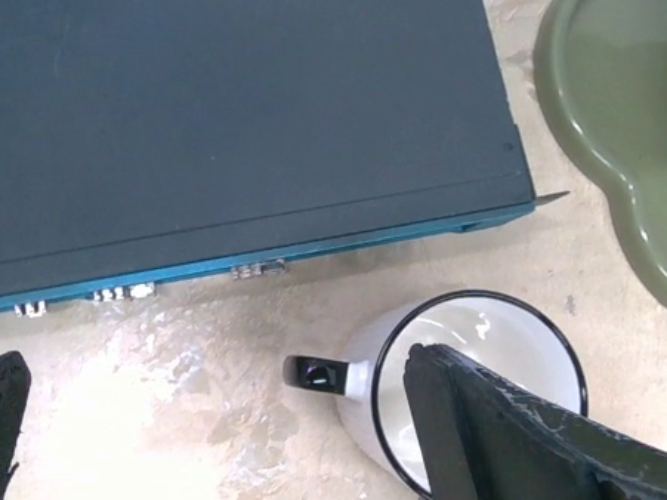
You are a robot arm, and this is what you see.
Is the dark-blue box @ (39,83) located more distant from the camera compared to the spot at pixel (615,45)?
nope
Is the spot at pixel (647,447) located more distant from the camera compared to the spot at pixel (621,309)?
nope
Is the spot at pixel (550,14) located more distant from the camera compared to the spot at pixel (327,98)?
yep
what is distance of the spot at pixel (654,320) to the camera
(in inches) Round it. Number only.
15
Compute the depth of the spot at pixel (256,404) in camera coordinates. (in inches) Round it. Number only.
13
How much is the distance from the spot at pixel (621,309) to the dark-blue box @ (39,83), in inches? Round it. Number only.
13
